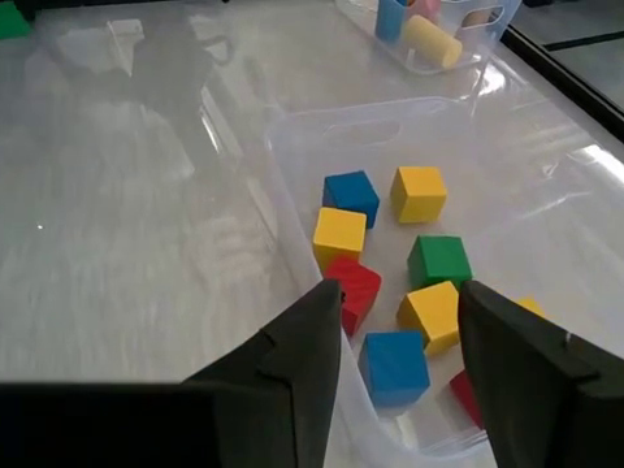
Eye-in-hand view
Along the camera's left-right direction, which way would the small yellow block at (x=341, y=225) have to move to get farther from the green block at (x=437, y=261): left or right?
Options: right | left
left
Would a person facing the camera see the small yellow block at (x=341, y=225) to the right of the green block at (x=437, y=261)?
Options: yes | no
yes
